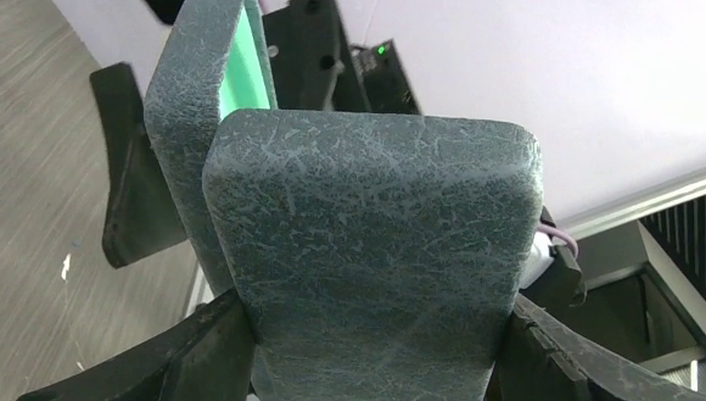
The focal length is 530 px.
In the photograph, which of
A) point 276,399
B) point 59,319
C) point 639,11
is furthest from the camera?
point 639,11

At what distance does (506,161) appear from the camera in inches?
3.67

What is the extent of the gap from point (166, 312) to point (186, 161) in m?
0.522

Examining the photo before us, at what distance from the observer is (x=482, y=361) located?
5.16 inches

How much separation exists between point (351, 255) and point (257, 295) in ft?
0.094

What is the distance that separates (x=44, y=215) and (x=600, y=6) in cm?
69.2

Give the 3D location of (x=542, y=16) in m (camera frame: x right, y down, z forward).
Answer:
(0.251, -0.242, 0.695)

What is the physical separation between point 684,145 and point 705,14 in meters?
0.208

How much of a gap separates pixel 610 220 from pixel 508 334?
852 mm

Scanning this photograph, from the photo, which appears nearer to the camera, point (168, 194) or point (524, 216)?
point (524, 216)

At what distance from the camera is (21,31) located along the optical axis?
55.1 cm

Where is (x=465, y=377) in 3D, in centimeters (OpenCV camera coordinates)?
(3.0, 4.8, 13.8)

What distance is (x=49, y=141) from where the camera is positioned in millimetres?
526

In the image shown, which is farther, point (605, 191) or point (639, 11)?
point (605, 191)

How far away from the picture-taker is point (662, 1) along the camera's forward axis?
0.690 m

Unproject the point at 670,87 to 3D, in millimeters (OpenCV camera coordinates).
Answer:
(470, -168, 760)

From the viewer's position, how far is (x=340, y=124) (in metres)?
0.100

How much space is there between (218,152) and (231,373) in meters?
0.051

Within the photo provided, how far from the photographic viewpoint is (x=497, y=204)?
9.4cm

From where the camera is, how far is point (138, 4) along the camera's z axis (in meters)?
0.652

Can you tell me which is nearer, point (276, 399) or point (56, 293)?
point (276, 399)

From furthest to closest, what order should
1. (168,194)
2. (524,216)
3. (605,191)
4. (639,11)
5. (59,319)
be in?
(605,191)
(639,11)
(59,319)
(168,194)
(524,216)

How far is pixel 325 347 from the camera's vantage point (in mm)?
136
